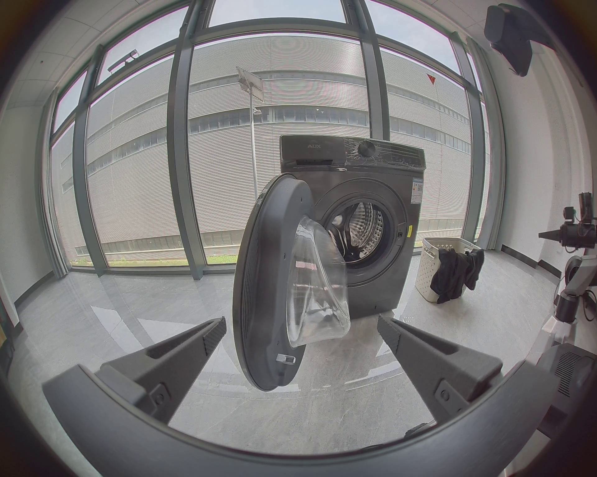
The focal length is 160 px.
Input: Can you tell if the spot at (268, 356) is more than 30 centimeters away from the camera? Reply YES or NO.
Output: NO
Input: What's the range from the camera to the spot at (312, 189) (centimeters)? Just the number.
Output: 52
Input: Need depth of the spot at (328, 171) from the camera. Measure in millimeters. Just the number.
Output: 507
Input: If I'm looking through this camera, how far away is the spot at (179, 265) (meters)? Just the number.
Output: 1.27
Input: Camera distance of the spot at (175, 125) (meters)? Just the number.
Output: 0.79
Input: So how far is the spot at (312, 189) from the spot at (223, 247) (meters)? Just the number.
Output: 1.03
